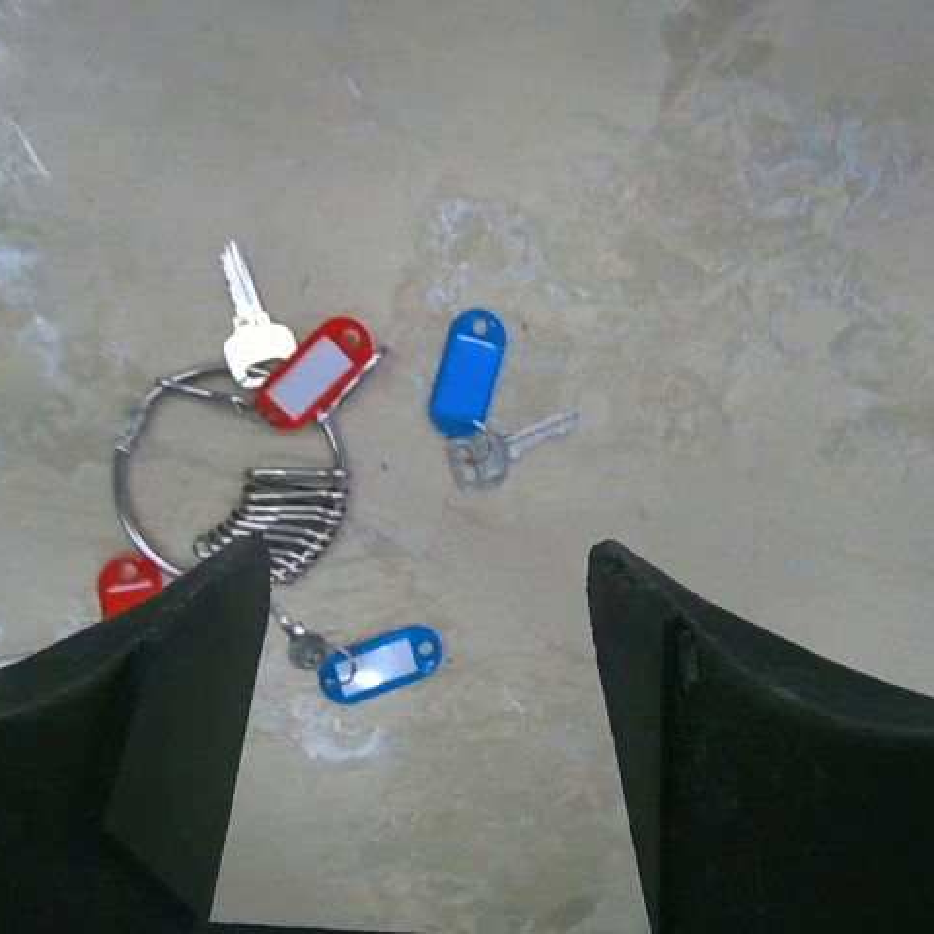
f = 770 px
[request] If you rotated the image a half turn, which side of the red tag at column 329, row 359 would the blue-tagged key at column 473, row 351 be on, right or left?
(A) left
(B) right
[reply] A
[request] A caption banner slides in from one edge of the photo. From which edge, bottom or top, must it come to cover the blue tag at column 395, row 660 before the silver key at column 481, row 458?
(A) bottom
(B) top
[reply] A
[request] To push the silver key at column 481, row 458 toward the red tag at column 329, row 359, should I put my hand on the right or left side of the silver key at column 481, row 458, as seen from the camera?
(A) right
(B) left
[reply] A
